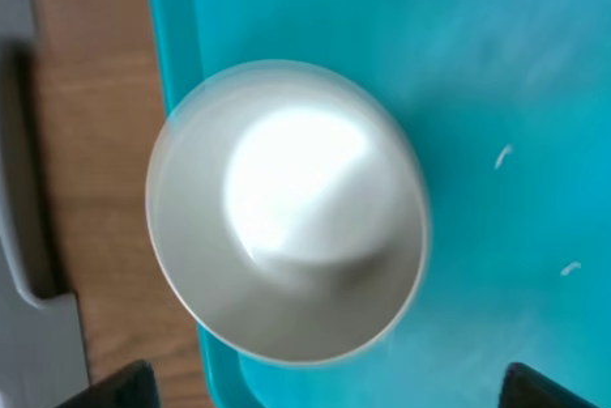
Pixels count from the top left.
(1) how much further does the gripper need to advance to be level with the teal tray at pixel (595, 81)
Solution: approx. 107mm
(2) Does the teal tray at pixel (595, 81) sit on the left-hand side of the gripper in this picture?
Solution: no
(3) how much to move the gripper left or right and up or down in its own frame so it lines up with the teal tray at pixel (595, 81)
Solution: 108mm to the right; 55mm up
